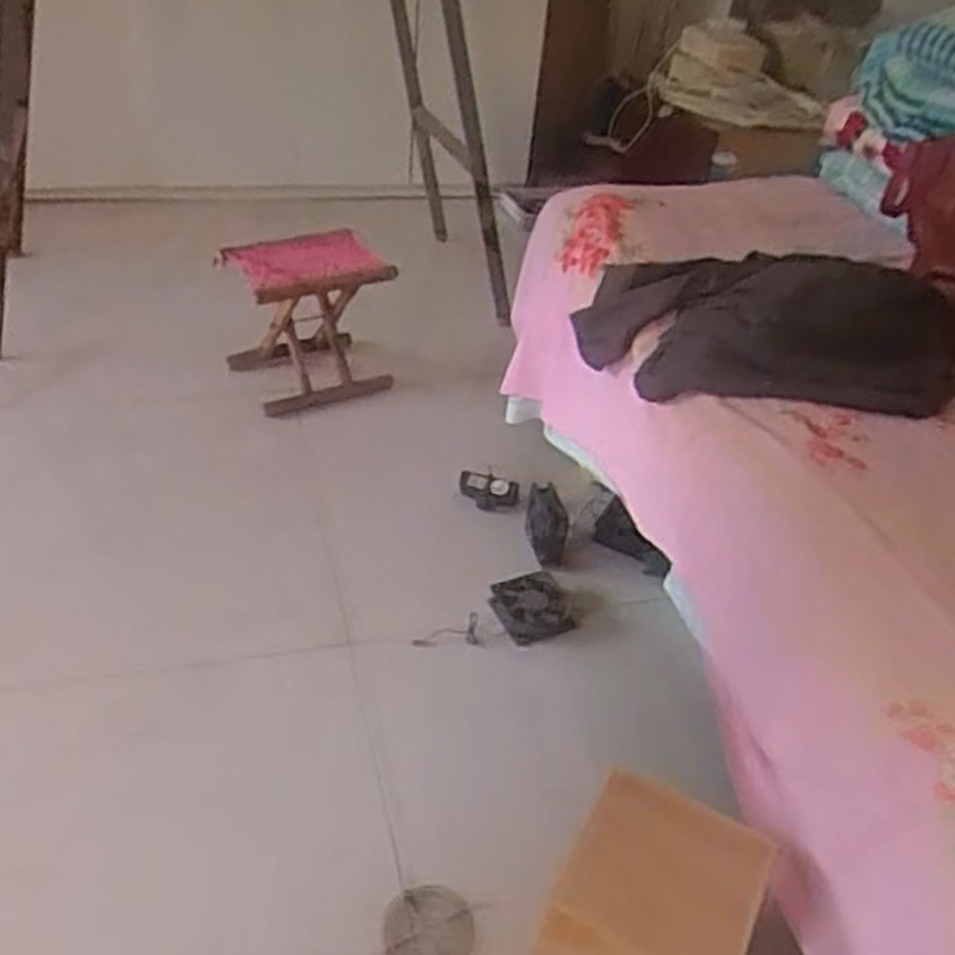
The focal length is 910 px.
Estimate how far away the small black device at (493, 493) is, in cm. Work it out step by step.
Edges: (458, 488), (520, 497)
Actual size ≈ 12.2 cm
Size in the image = sqrt((520 - 458)^2 + (497 - 488)^2) = 63 px
Distance from the camera = focal length * actual size / size in the image = 910 * 12.2 / 63 = 176.2 cm
